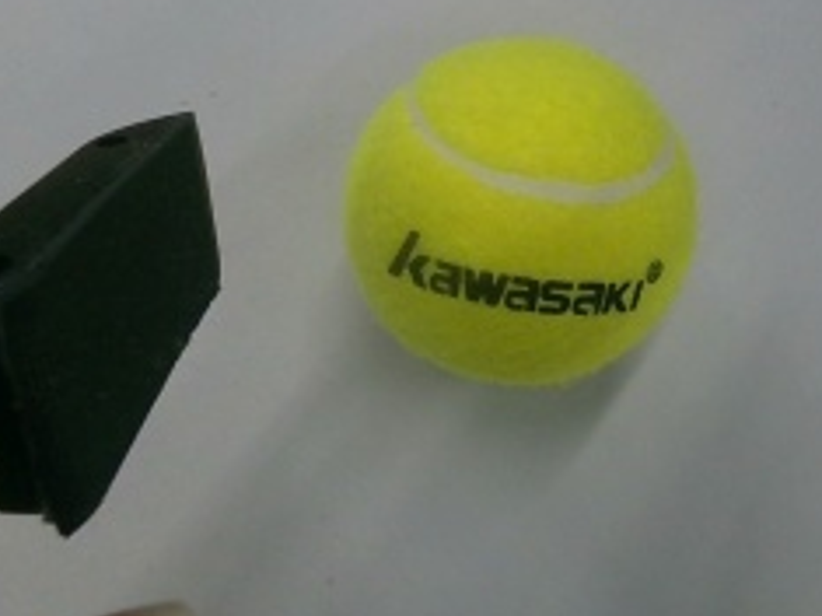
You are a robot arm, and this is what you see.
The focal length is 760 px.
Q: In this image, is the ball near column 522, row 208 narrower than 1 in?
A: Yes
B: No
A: B
